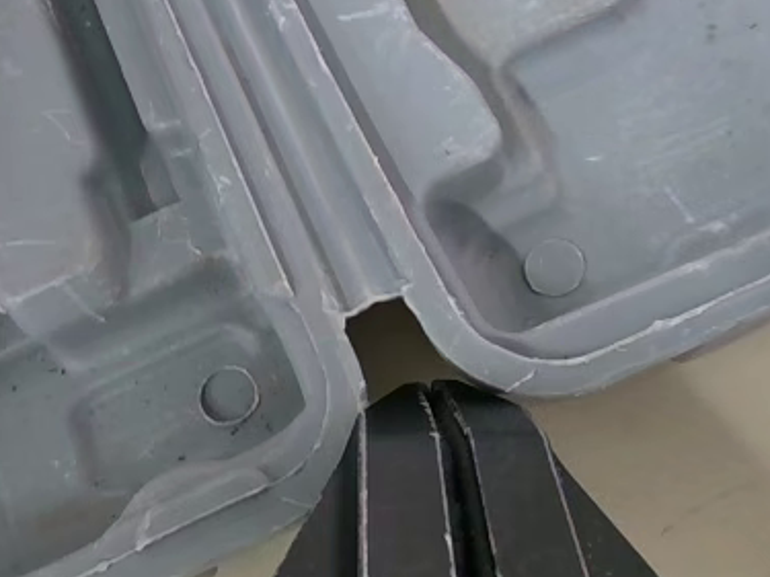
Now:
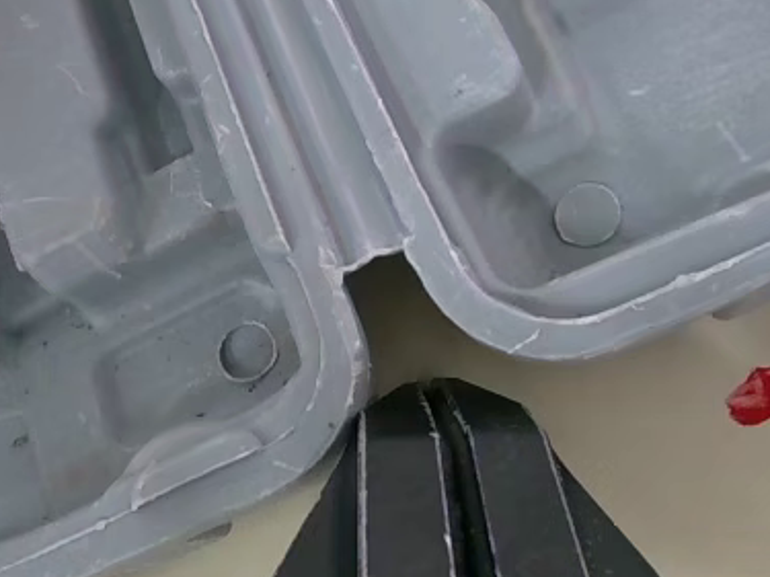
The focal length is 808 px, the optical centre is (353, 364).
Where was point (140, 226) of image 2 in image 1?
[125, 271]
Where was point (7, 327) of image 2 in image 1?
out of view
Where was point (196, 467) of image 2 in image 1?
[206, 504]
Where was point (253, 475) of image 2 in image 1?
[265, 510]
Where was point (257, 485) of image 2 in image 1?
[269, 520]
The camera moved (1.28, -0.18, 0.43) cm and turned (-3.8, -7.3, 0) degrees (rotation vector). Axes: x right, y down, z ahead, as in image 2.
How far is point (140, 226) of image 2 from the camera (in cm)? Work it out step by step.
Same point in image 1: (125, 271)
Lens distortion: small
Corrected for the turn = (125, 271) rotated by (3.8, 7.3, 0) degrees = (231, 219)
Disparity in x = 231 - 140 = 91 px
Pixels from centre = 231 - 353 = -122 px
Depth = (focal length * move right - pixels from centre * move ahead) / disparity = (808 * 1.28 - (-122) * 0.43) / 91 = (1034.24 - (-52.46)) / 91 = 1086.7 / 91 = 11.9 cm
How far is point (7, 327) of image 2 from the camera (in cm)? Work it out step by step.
Same point in image 1: out of view, so can't triangulate
Depth by eye ≈ 13.7 cm
